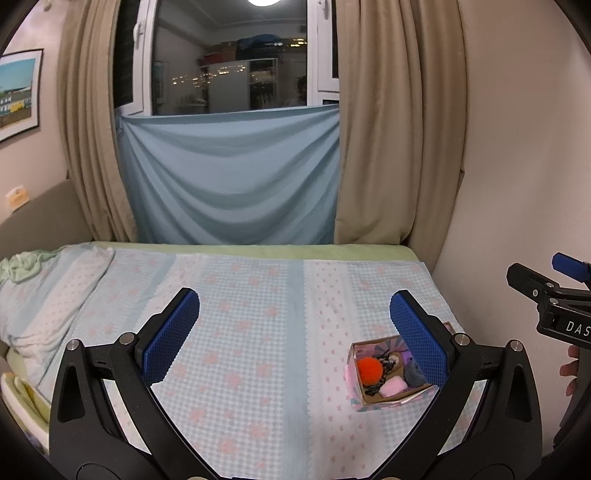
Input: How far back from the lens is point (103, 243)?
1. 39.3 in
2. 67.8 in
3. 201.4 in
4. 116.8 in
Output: 1
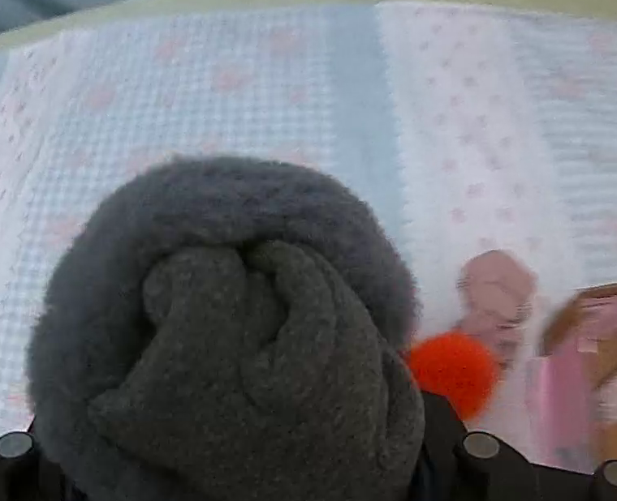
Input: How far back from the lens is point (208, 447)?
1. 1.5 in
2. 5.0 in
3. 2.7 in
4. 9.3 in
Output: 3
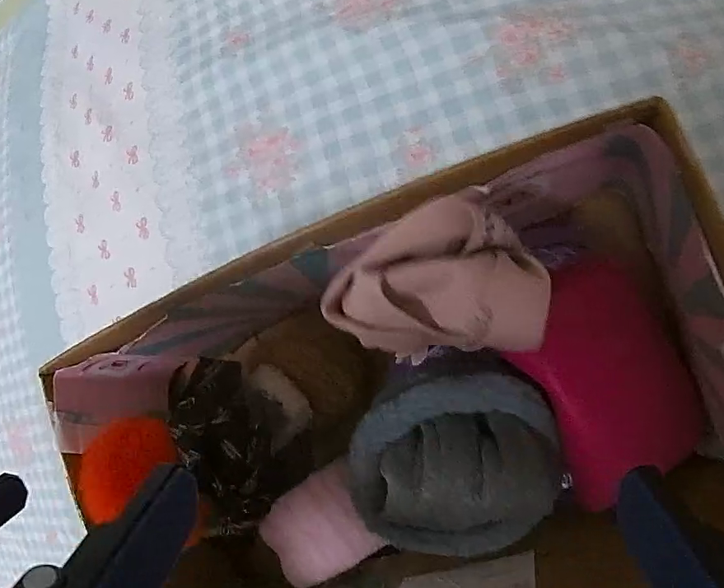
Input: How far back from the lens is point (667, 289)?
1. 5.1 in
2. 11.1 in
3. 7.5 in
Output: 3
